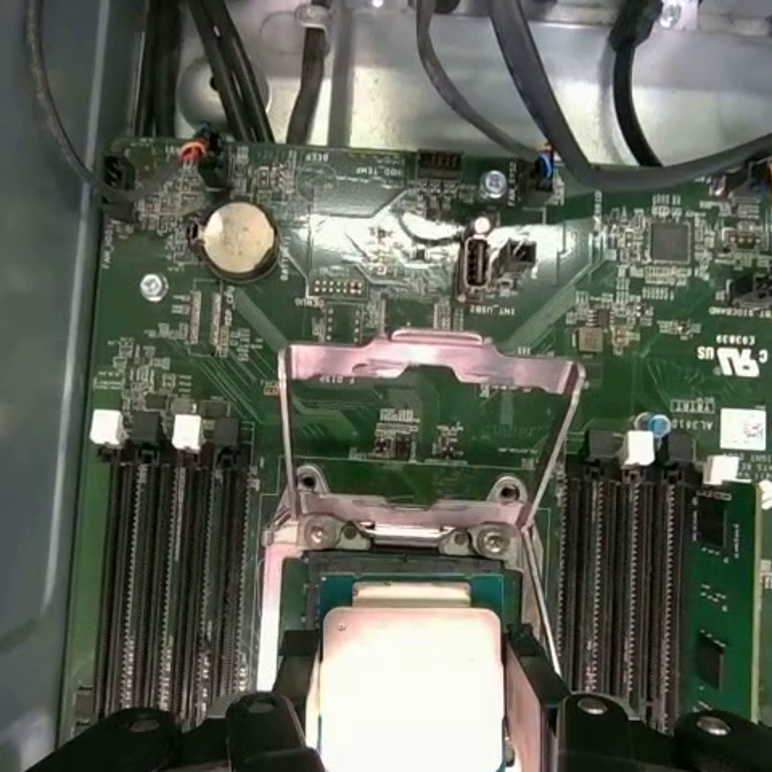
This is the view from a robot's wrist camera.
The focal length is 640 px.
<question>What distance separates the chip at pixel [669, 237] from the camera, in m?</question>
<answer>About 0.183 m.</answer>
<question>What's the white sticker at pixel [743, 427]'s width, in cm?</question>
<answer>About 1.3 cm.</answer>
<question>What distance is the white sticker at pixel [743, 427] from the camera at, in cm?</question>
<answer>About 18.0 cm.</answer>
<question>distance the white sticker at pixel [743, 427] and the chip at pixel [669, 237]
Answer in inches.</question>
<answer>About 2.3 in.</answer>
